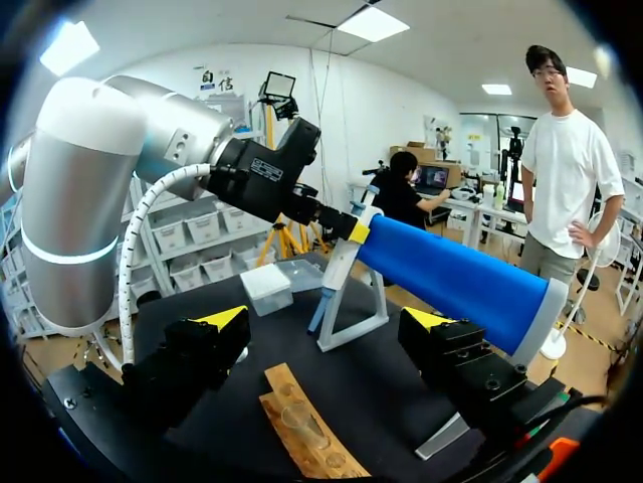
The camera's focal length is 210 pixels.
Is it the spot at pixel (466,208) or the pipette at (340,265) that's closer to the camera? pipette at (340,265)
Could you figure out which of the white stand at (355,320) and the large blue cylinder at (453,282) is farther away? white stand
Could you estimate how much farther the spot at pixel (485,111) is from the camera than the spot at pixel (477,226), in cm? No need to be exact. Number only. 203
